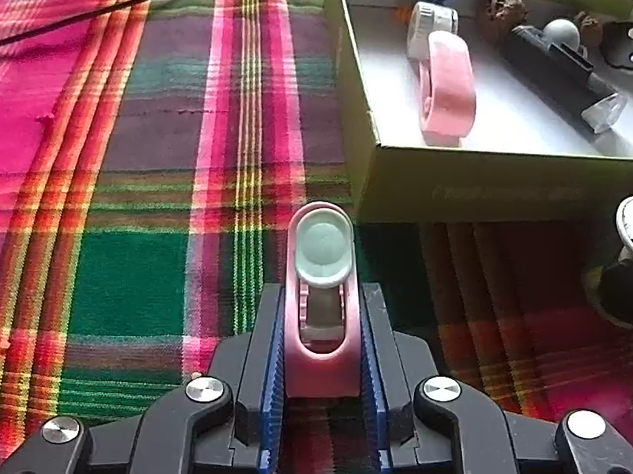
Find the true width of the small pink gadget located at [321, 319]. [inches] Probably around 0.7 in.
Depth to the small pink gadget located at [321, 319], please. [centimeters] Around 10.6 cm.
